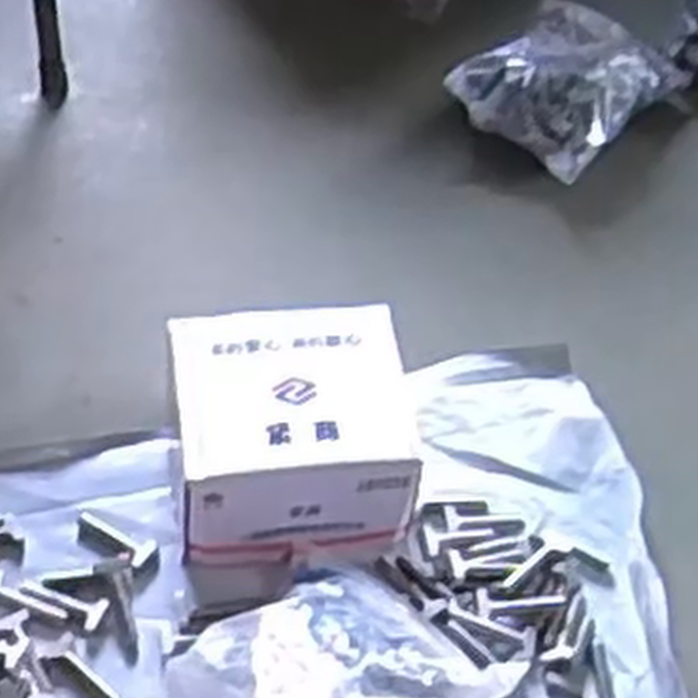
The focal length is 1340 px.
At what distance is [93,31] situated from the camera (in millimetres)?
1211

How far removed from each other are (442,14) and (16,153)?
431mm

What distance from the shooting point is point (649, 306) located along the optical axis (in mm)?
1047

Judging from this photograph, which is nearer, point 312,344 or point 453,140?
point 312,344

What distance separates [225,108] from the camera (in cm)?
117.5

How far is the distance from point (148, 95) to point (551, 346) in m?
0.436

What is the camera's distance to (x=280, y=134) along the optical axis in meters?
1.157

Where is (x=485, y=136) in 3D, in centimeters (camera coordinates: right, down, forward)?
(11.8, -18.3, 115.0)

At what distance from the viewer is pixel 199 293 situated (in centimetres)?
101.1

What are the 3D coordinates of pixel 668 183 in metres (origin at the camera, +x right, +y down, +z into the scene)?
(0.274, -0.142, 1.147)

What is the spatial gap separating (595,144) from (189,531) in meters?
0.509

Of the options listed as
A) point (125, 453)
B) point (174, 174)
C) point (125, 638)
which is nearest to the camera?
point (125, 638)

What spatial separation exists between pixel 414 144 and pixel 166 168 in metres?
0.212

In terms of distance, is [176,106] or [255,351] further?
[176,106]

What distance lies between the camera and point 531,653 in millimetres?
816

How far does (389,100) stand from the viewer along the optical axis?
1190 millimetres

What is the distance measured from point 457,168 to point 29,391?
16.32 inches

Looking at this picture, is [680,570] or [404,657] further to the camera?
[680,570]

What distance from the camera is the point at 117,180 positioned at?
1.089m

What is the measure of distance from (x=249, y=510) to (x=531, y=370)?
0.269 m

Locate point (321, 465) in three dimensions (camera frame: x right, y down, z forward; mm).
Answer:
(-16, 69, 803)

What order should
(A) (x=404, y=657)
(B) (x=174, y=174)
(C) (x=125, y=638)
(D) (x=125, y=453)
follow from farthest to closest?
(B) (x=174, y=174)
(D) (x=125, y=453)
(C) (x=125, y=638)
(A) (x=404, y=657)

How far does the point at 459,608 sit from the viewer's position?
0.832m
